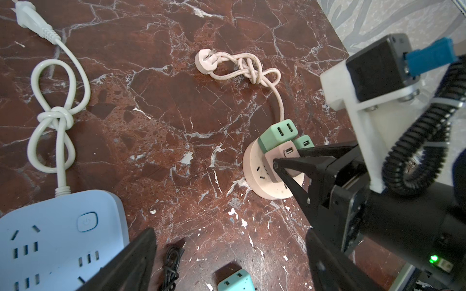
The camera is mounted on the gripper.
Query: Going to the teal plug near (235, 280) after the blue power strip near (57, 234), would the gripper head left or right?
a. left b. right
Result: b
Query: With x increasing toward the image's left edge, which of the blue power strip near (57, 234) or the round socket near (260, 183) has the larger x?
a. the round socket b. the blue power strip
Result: b
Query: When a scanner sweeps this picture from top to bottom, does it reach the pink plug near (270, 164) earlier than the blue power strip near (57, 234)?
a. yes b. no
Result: a
